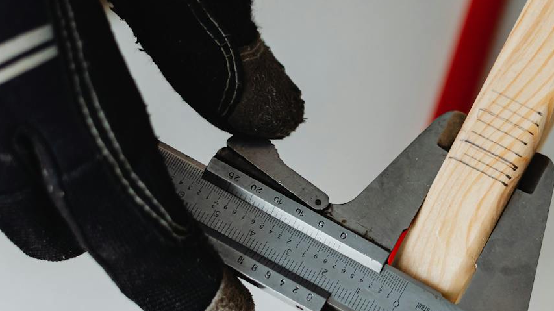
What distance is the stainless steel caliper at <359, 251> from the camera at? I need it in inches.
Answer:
12.6
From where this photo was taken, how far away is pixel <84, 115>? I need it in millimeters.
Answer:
301
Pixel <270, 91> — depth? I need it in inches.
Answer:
14.5
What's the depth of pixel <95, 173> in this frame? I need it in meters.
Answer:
0.307
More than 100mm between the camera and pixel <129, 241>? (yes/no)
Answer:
yes
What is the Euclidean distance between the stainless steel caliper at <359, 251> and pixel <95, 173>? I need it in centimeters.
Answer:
8.4
